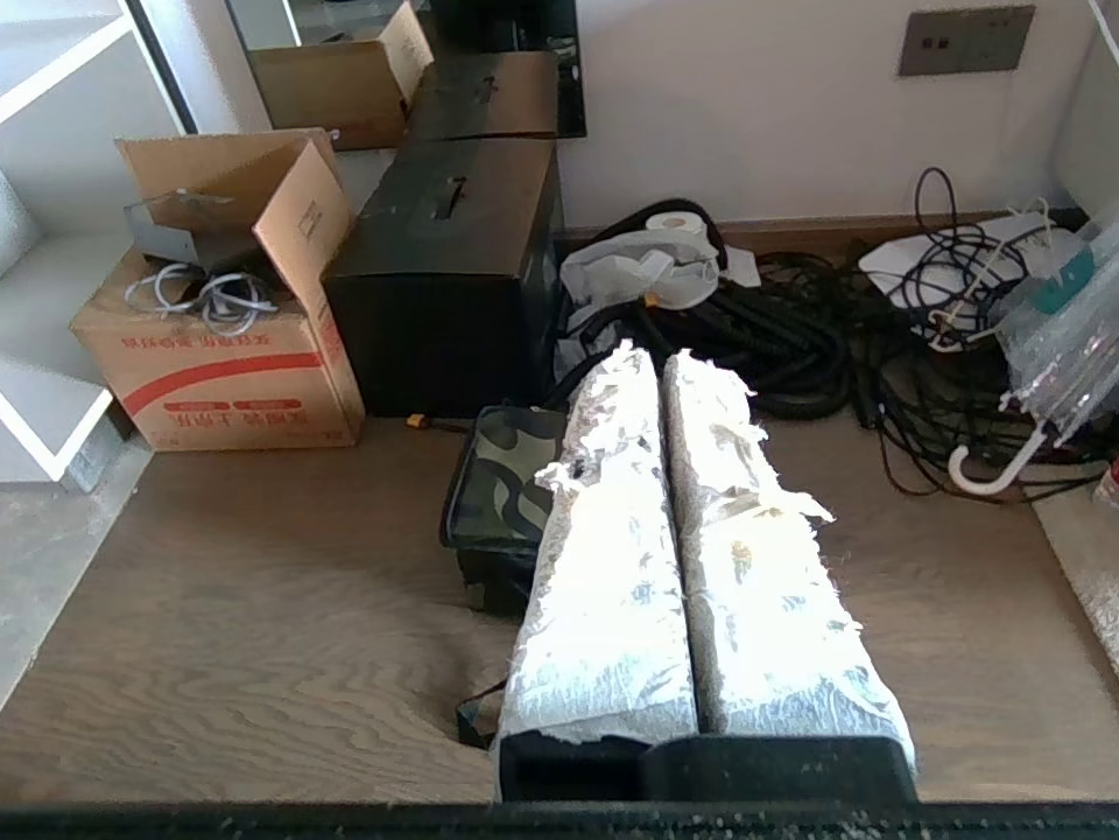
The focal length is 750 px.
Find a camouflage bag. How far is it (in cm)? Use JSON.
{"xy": [499, 505], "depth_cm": 75.4}
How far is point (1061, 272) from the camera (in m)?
0.816
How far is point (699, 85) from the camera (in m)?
1.143
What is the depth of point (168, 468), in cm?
106.2
